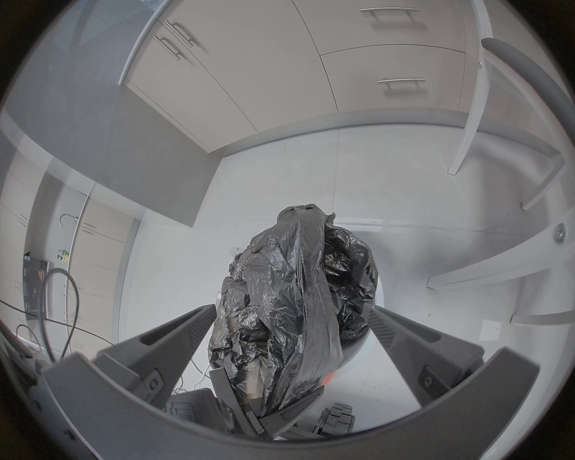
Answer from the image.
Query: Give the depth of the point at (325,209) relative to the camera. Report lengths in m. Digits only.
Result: 0.506
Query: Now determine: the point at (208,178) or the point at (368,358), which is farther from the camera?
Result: point at (208,178)
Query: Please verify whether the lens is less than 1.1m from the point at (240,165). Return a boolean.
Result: True
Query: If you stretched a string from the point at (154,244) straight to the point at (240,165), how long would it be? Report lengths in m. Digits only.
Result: 1.042
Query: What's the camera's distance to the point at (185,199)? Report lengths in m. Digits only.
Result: 0.774
